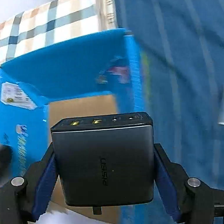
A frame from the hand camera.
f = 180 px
Operator: From this vantage point, how far off is the blue cloth near (209, 32)?
Robot: Approximately 25.7 cm
Operator: From this vantage point, how far off is the dark grey power bank near (103, 158)?
Robot: Approximately 10.5 cm
Operator: From this vantage point, how far off is pixel (49, 89)?
Robot: Approximately 32.0 cm
